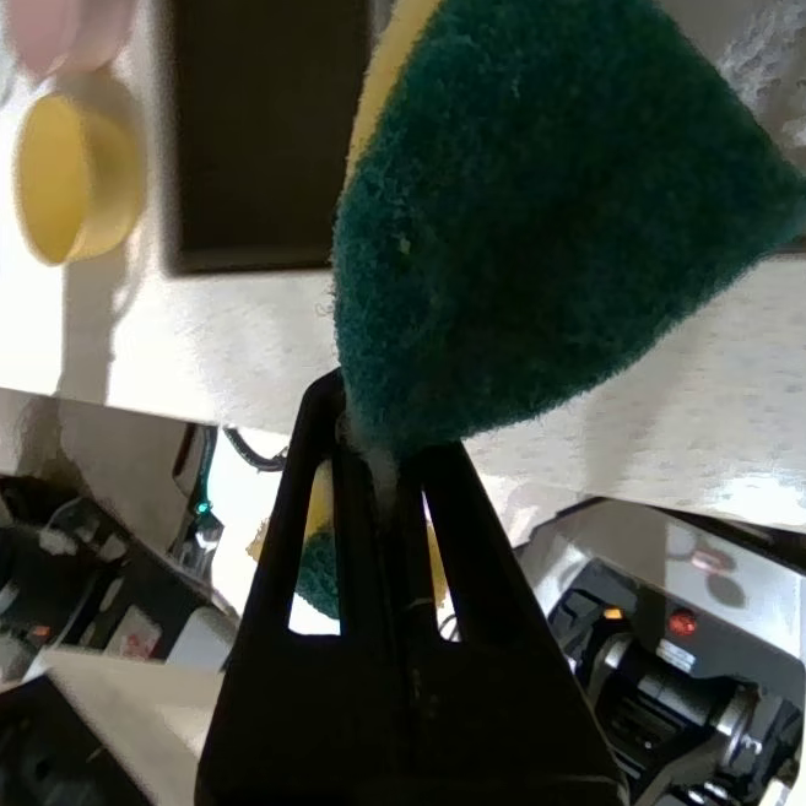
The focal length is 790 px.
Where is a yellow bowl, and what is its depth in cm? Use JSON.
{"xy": [65, 173], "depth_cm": 65.9}
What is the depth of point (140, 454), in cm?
226.7
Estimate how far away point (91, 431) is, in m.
2.458
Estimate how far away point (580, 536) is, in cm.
101.8
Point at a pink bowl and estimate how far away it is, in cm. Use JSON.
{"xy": [76, 34], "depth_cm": 54.6}
